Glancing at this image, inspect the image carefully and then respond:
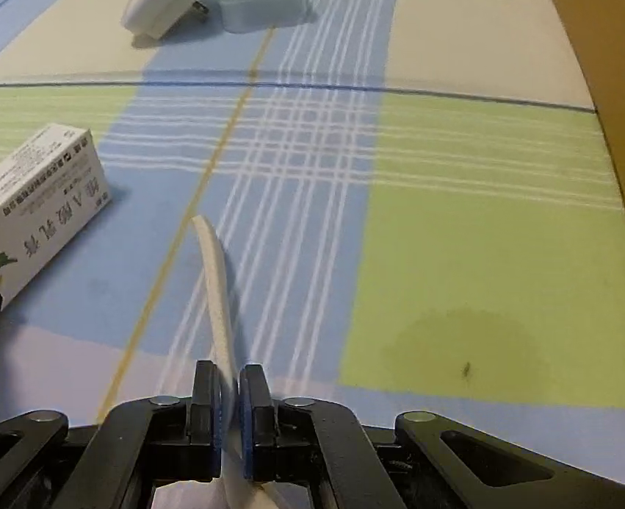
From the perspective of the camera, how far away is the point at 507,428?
0.543 ft

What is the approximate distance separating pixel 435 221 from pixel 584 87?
0.148 meters

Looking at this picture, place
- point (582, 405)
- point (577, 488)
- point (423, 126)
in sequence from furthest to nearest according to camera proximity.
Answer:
point (423, 126)
point (582, 405)
point (577, 488)

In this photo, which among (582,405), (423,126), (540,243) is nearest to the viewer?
(582,405)

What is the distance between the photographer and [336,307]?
0.654 feet

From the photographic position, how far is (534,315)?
193 mm

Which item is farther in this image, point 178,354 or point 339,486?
point 178,354

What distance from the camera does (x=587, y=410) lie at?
166 mm

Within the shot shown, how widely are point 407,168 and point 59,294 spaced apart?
160mm

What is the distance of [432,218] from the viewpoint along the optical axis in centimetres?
22.5

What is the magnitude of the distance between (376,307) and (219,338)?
57 millimetres

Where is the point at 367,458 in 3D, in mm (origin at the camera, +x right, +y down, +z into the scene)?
(9, 30, 79)

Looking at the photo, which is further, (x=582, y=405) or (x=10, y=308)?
(x=10, y=308)

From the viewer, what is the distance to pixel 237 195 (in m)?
0.239

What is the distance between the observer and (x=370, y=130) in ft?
0.866

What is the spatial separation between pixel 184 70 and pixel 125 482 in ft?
0.935

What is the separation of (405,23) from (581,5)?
0.381 ft

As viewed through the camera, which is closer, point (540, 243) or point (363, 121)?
point (540, 243)

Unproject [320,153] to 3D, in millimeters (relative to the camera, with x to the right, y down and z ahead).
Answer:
(4, -47, 255)

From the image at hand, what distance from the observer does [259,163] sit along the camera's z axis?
252 millimetres

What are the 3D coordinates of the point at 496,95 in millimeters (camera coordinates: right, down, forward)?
(102, -84, 278)

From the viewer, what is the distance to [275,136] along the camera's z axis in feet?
0.868

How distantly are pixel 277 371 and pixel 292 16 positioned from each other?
0.244m
